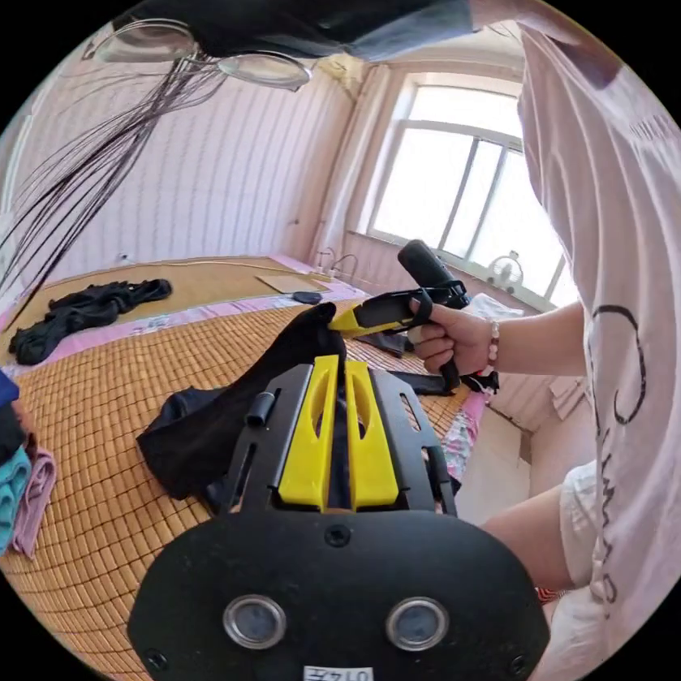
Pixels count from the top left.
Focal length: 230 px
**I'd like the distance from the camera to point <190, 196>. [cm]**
Roughly 150.1 centimeters.

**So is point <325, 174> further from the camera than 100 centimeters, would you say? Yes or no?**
Yes.

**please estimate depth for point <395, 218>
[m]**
Roughly 2.500 meters.

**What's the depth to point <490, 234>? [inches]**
Roughly 75.0 inches.

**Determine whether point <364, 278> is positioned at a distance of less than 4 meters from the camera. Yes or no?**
Yes.

